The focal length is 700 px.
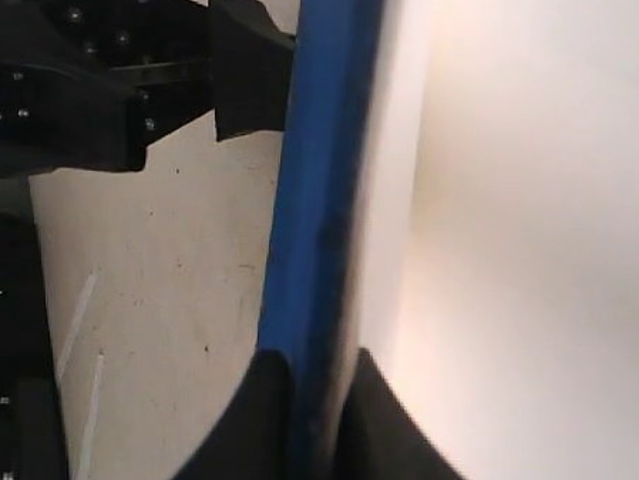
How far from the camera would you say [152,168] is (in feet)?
1.57

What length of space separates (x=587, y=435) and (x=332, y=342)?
4.03 inches

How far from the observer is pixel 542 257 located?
188mm

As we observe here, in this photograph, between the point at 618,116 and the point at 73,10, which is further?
the point at 73,10

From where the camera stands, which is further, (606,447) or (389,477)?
(606,447)

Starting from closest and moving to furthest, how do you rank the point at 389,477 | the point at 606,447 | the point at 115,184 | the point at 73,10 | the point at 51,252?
1. the point at 389,477
2. the point at 606,447
3. the point at 73,10
4. the point at 115,184
5. the point at 51,252

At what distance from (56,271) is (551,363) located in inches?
23.39

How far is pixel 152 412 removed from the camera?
0.41 metres

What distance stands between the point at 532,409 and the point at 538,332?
2.0 cm

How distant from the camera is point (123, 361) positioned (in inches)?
18.71

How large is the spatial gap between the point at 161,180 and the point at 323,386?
1.251ft

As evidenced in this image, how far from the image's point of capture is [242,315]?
0.33 metres

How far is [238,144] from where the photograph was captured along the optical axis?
0.36m

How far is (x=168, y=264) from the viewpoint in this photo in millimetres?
430

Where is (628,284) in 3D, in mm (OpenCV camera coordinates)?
(73, 10, 168)

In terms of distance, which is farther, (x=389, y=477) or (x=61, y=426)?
(x=61, y=426)

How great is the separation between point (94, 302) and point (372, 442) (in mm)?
506

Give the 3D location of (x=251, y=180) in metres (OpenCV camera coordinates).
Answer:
(-0.034, -0.030, 0.346)

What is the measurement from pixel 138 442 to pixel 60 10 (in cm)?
27.1

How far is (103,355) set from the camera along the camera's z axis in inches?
20.41

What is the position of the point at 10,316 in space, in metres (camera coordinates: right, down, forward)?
(-0.298, 0.074, 0.683)

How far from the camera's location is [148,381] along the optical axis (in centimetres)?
43.0

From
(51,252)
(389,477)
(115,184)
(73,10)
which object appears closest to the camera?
(389,477)
